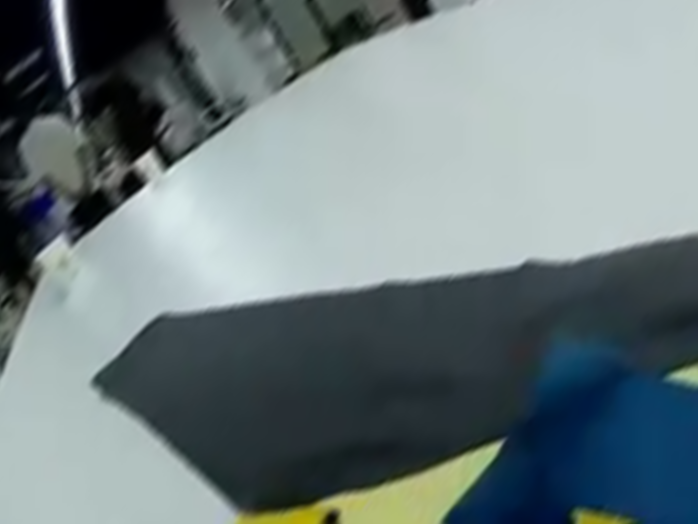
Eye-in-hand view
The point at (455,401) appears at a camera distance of 19.0 centimetres.
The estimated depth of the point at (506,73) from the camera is 51.8 centimetres.
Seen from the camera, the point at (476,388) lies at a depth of 18.9 centimetres.
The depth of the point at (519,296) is 21.9 centimetres.
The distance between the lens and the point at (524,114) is 39.9 centimetres.
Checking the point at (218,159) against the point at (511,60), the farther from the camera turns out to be the point at (218,159).
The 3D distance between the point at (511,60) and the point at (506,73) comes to 4.8 centimetres.
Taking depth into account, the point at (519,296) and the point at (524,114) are 22.8 centimetres apart.
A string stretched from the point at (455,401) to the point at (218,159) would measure 94.7 centimetres.
